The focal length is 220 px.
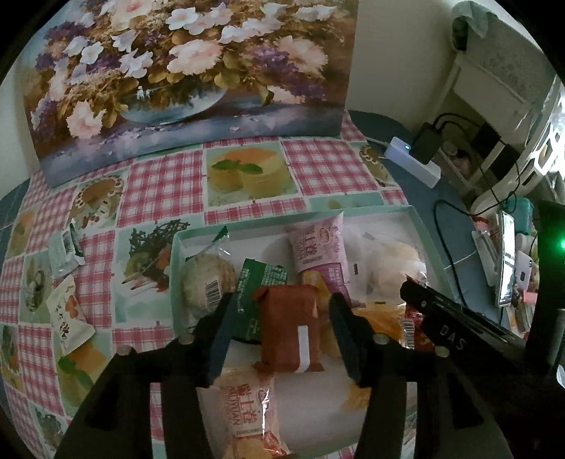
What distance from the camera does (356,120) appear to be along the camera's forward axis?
0.392 m

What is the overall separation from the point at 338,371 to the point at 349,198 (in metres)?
0.211

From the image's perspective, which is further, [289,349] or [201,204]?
[201,204]

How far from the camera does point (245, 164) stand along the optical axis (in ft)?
0.945

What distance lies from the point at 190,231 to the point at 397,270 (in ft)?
0.673

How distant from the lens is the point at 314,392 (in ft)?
0.537

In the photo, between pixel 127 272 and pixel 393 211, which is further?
pixel 393 211

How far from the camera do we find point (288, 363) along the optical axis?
0.136 meters

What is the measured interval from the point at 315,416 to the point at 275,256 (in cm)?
16.8

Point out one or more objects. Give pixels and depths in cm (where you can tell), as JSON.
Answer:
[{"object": "brown snack packet", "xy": [288, 328], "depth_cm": 14.4}, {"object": "tray", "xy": [176, 247], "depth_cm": 19.2}, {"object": "green packet", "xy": [249, 304]}]

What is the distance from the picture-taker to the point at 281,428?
0.471 ft

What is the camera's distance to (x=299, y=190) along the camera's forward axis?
0.900ft

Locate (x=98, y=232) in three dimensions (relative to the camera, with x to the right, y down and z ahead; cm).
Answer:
(-24.2, -1.3, 21.1)

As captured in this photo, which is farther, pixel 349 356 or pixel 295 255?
pixel 295 255

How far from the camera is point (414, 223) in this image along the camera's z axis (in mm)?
251

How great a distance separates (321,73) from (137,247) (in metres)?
0.355

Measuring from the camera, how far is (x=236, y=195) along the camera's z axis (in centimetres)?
26.0

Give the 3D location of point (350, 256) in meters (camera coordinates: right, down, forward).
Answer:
(0.076, 0.015, 0.231)
